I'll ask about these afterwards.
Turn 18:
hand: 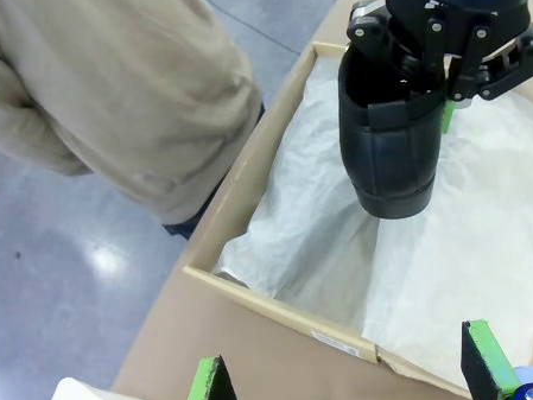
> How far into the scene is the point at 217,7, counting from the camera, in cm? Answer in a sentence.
From the lens, the point at 217,7 is about 221.0 cm away.
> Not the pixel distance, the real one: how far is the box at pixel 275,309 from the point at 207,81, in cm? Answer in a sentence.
The box at pixel 275,309 and the point at 207,81 are 41.8 cm apart.
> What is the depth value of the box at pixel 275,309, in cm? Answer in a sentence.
The estimated depth of the box at pixel 275,309 from the camera is 38.6 cm.
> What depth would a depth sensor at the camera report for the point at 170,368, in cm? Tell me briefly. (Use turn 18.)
The camera depth at the point at 170,368 is 52.0 cm.
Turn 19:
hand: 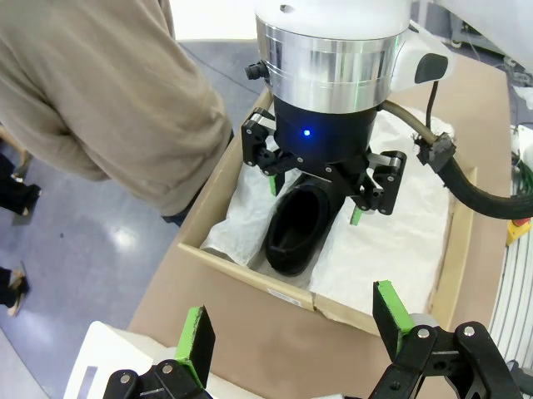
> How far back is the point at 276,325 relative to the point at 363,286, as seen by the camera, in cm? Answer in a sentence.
How much farther the point at 276,325 is than the point at 363,286 from the camera: 8.5 cm.
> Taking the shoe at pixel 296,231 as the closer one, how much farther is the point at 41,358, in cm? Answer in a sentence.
Compared with the shoe at pixel 296,231, the point at 41,358 is farther from the lens by 104.5 cm.
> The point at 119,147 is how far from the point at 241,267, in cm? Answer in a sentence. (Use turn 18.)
The distance of the point at 241,267 from the point at 119,147 is about 30.4 cm.
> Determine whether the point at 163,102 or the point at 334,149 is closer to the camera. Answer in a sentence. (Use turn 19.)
Weighing the point at 163,102 against the point at 334,149 for camera distance, the nearer is the point at 334,149.
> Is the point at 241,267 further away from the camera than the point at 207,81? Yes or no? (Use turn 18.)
No
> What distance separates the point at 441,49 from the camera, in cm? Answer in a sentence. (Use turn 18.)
Looking through the camera, the point at 441,49 is about 22.1 cm away.
